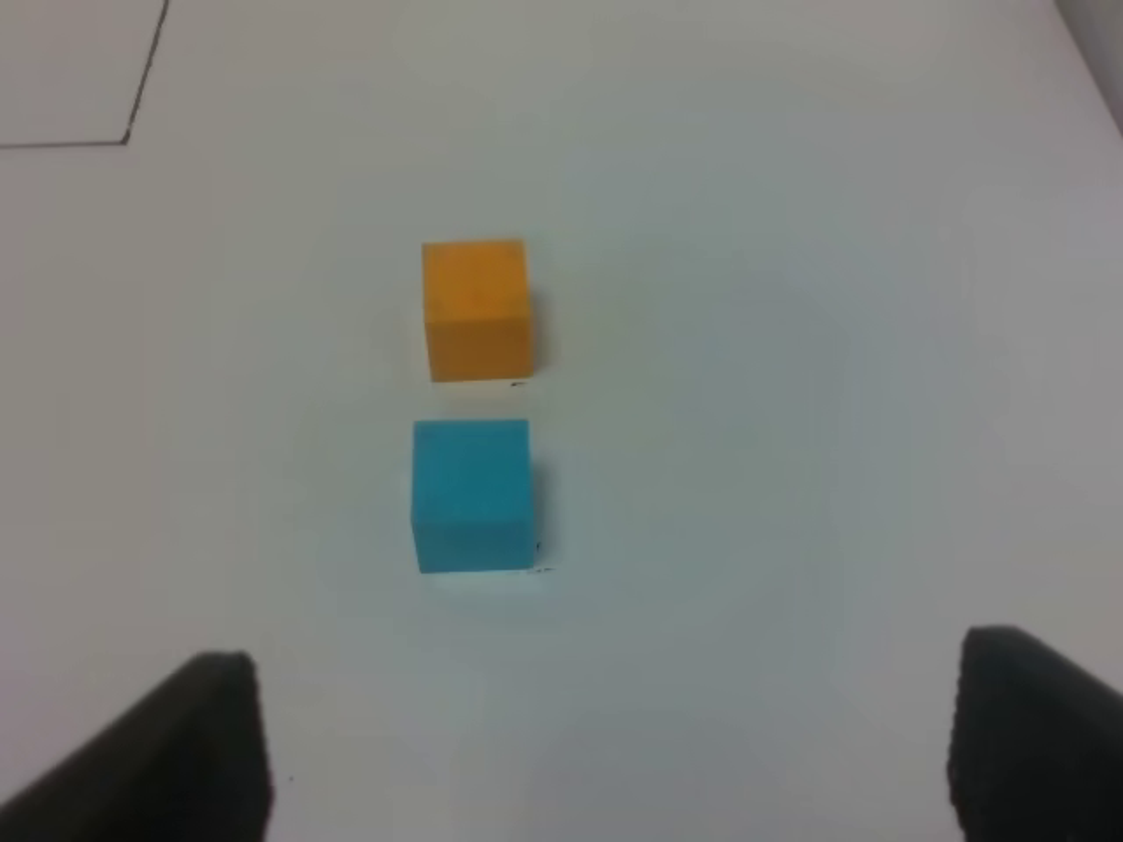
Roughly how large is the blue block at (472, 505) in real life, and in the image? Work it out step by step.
Physical size ≈ 5.4 cm
Opposite edges: (472, 421), (472, 570)
Size in the image = 570 − 421 = 149 px
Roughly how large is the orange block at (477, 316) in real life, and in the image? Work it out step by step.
Physical size ≈ 5.4 cm
Opposite edges: (474, 243), (481, 378)
Size in the image = √((481 − 474)² + (378 − 243)²) = 135 px
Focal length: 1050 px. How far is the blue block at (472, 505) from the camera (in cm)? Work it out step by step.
Depth = focal length × physical size / size in the image = 1050 × 5.4 / 149 = 38.1 cm
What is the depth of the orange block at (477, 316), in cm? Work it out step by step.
Depth = focal length × physical size / size in the image = 1050 × 5.4 / 135 = 42.0 cm
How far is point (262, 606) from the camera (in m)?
0.376
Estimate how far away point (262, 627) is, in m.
0.371
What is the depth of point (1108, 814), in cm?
8.9
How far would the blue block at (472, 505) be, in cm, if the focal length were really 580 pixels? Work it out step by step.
Depth = focal length × physical size / size in the image = 580 × 5.4 / 149 = 21.0 cm
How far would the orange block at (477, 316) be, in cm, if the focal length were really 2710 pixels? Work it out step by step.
Depth = focal length × physical size / size in the image = 2710 × 5.4 / 135 = 108.4 cm
